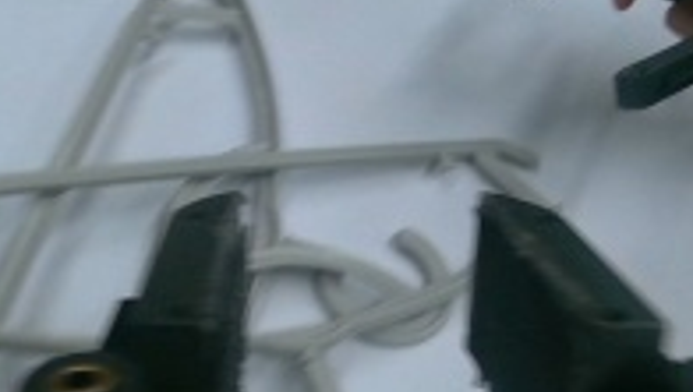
Seen from the camera, point (563,160) lies further off than point (574,266) by about 36.2 centimetres.
Point (189,287) appears at a camera distance of 7.9 centimetres.
Along the camera's viewing axis, point (8,326) is 30.8 centimetres out.
The distance separating point (8,326) and point (291,270) is roughly 12.6 centimetres.
Seen from the camera, point (291,270) lies at a depth of 35.7 centimetres.
Point (125,118) appears at a camera distance of 39.8 centimetres.
Point (323,174) appears at a camera distance of 40.2 centimetres.
